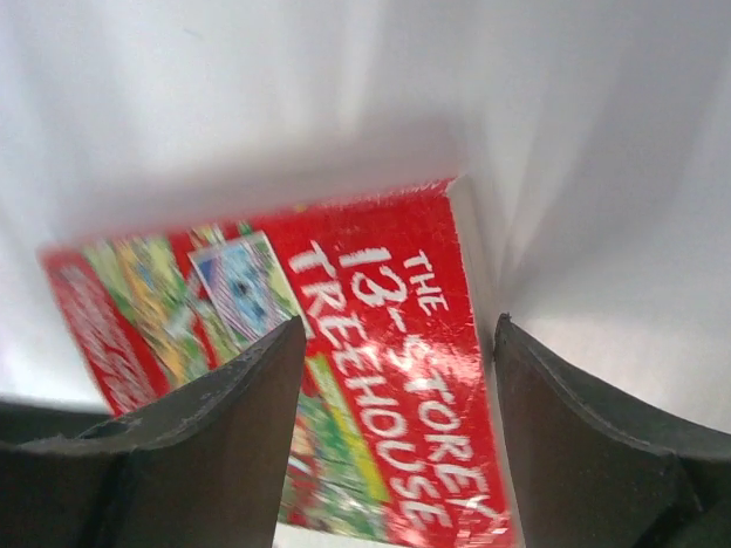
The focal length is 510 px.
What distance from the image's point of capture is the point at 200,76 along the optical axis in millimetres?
174

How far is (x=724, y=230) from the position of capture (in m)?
0.118

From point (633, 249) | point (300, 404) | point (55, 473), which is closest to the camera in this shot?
point (55, 473)

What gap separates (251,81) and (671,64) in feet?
0.397

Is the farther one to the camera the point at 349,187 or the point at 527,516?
the point at 349,187

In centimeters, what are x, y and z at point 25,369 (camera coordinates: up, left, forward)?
(-6.1, 21.7, 33.8)

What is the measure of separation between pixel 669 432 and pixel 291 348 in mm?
90

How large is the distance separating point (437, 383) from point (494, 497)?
4.6 centimetres

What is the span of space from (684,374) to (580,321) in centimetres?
3.2

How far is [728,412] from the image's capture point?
0.449 ft

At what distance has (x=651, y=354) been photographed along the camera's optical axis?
0.460ft

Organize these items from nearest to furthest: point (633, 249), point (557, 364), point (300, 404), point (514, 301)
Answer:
point (557, 364) < point (633, 249) < point (514, 301) < point (300, 404)

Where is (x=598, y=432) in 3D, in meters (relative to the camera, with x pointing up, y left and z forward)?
(-0.023, -0.034, 0.071)

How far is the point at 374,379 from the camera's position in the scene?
166mm

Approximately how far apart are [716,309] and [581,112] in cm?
6.4

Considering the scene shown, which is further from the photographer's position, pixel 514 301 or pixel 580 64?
pixel 514 301

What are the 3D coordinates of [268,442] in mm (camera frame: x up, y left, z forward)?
(-36, 21, 111)

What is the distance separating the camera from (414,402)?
6.38 inches

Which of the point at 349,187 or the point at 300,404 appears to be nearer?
the point at 349,187

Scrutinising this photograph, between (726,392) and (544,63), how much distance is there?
0.105m

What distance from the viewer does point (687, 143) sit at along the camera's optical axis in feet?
0.376

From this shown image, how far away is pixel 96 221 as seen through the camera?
0.771ft

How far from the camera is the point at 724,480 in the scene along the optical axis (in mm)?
43
